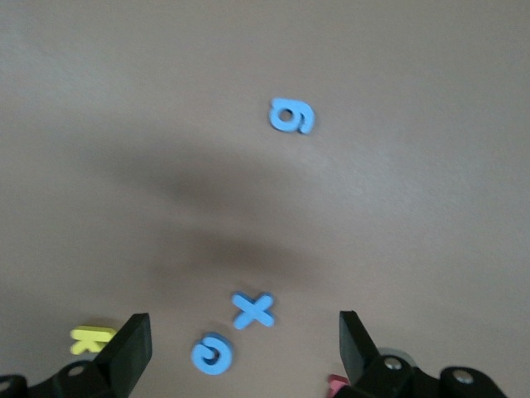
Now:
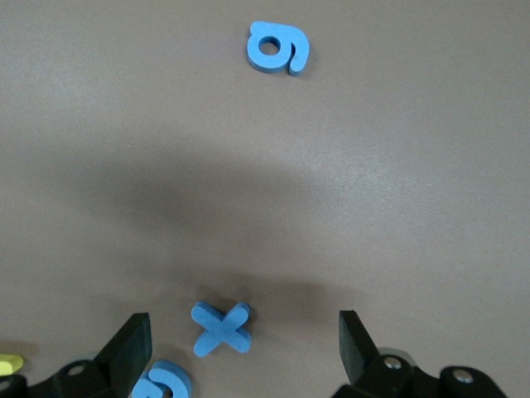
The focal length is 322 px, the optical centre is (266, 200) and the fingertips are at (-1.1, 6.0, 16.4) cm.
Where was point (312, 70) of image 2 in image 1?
[316, 131]
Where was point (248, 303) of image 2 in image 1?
[271, 292]
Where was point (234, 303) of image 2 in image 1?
[262, 293]
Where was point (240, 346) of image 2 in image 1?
[267, 322]
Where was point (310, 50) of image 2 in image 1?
[314, 118]
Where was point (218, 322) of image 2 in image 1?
[250, 305]
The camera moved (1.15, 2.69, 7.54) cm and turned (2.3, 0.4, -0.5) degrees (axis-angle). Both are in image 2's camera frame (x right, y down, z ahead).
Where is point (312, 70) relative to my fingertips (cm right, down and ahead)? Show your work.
In image 1: (316, 131)
Lens distortion: small
With the camera's turn undone = (316, 131) rotated by (-2.3, -0.4, 0.5) degrees = (314, 145)
Parallax in y = 145 - 70 = 75 px
Pixels from centre = 145 - 200 = -55 px
Depth = (focal length * move down - pixels from centre * move ahead) / parallax = (322 * 2.69 - (-55) * 7.54) / 75 = (866.18 - (-414.7)) / 75 = 1280.88 / 75 = 17.1 cm
Right of the camera = (x - centre x) * depth / focal length = (312 - 266) * 17.1 / 322 = 2.4 cm
Down from the camera = (y - centre y) * depth / focal length = (70 - 200) * 17.1 / 322 = -6.9 cm
From the fingertips = (right, down, depth) - fingertips = (2.4, -6.9, 17.1) - (-1.1, 6.0, 16.4) = (3.5, -12.9, 0.7) cm
If I closed now, would that point be between the fingertips? no
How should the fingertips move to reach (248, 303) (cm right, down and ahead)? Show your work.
In image 1: (271, 292)
Lens distortion: small
With the camera's turn undone = (271, 292) rotated by (-2.3, -0.4, 0.5) degrees = (268, 306)
Parallax in x = 268 - 248 = 20 px
Pixels from centre = 268 - 266 = 2 px
Depth = (focal length * move right - pixels from centre * move ahead) / parallax = (322 * 1.15 - 2 * 7.54) / 20 = (370.3 - 15.08) / 20 = 355.22 / 20 = 17.8 cm
Right of the camera = (x - centre x) * depth / focal length = (248 - 266) * 17.8 / 322 = -1.0 cm
Down from the camera = (y - centre y) * depth / focal length = (303 - 200) * 17.8 / 322 = 5.7 cm
From the fingertips = (right, down, depth) - fingertips = (-1.0, 5.7, 17.8) - (-1.1, 6.0, 16.4) = (0.1, -0.3, 1.4) cm
If I closed now, would that point be between the fingertips? maybe
